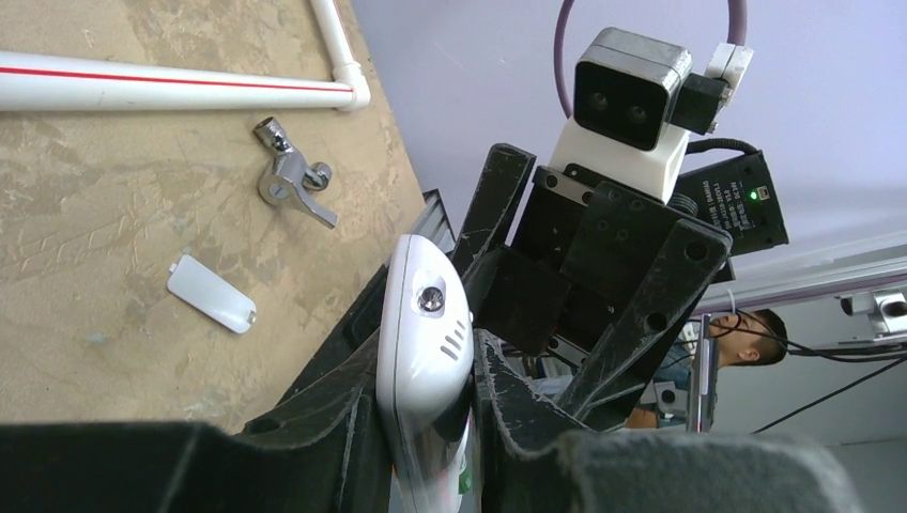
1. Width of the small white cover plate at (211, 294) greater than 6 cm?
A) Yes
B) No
B
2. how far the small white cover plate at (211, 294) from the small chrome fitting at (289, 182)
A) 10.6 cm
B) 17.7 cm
A
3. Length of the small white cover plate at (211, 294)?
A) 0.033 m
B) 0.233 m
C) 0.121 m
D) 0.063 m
D
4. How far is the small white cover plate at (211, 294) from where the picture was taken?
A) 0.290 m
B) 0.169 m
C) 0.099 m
A
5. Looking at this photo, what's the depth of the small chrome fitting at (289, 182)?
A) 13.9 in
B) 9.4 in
A
